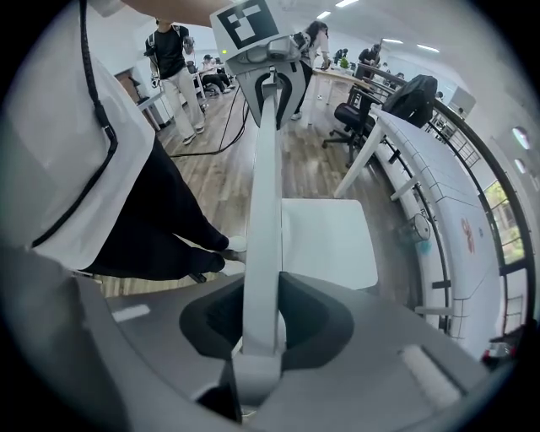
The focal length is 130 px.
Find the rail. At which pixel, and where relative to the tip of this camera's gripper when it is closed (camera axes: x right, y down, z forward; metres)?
(263, 212), offset (0.002, -0.053, -0.013)

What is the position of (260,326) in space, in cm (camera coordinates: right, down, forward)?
(-0.6, 6.9, 6.1)

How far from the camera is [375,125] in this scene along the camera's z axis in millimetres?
475

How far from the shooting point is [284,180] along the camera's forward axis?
116.1 centimetres

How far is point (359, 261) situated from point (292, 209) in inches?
13.39

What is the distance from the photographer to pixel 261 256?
0.266 feet

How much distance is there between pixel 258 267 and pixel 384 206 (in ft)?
4.829

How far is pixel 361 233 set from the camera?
0.474 m

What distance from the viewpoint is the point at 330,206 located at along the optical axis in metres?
0.530

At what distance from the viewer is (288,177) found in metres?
1.174

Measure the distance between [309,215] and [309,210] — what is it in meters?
0.024

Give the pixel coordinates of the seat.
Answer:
(329, 245)

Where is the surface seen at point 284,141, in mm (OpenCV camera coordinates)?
(181, -857, 1434)

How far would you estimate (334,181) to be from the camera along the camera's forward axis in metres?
1.153

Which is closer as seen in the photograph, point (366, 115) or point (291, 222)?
point (291, 222)

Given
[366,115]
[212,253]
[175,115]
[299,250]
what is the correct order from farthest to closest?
[175,115], [366,115], [212,253], [299,250]

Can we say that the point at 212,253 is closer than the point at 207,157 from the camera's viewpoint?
Yes

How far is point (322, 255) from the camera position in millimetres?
435

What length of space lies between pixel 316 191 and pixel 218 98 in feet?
10.949
